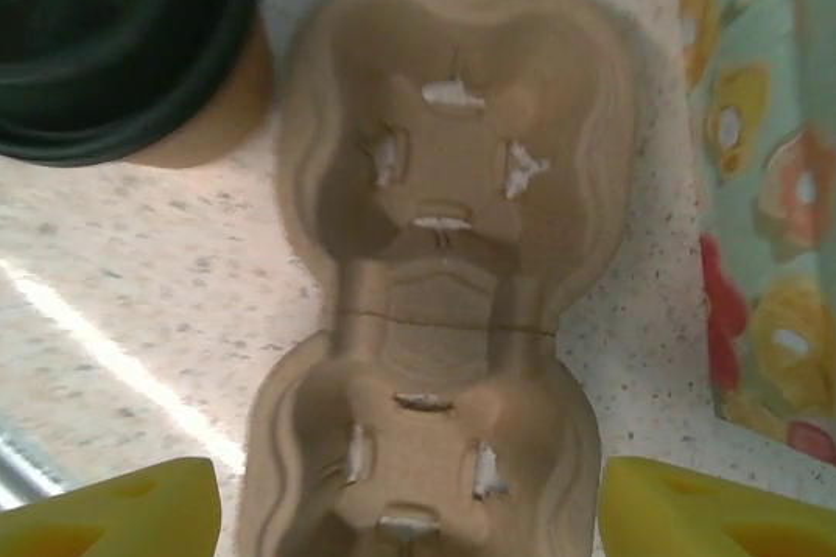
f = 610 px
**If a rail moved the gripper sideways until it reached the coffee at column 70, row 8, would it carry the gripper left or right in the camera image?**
left

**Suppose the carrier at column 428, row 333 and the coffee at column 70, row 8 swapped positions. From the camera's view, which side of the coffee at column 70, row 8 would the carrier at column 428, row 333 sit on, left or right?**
left

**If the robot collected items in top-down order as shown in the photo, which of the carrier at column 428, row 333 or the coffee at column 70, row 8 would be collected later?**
the carrier

